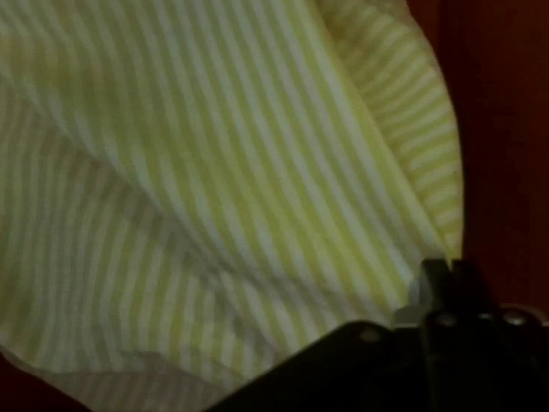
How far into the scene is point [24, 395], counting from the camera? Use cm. 33.9cm
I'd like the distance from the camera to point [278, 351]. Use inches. 7.2in
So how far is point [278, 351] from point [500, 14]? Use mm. 227mm
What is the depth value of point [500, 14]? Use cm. 29.4cm
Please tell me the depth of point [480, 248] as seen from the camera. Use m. 0.320m
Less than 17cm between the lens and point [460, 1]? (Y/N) N
